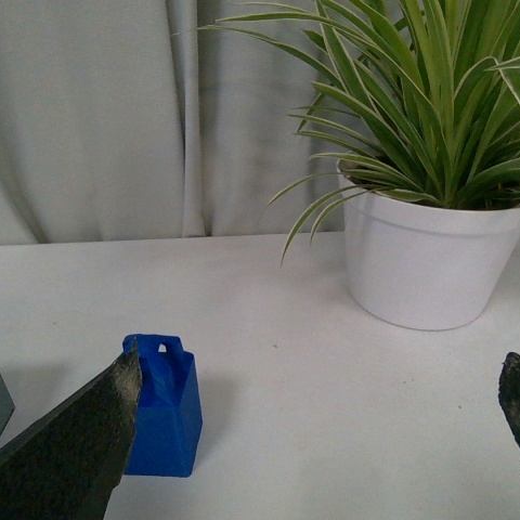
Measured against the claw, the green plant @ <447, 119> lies right.
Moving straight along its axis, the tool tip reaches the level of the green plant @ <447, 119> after 26.9 centimeters.
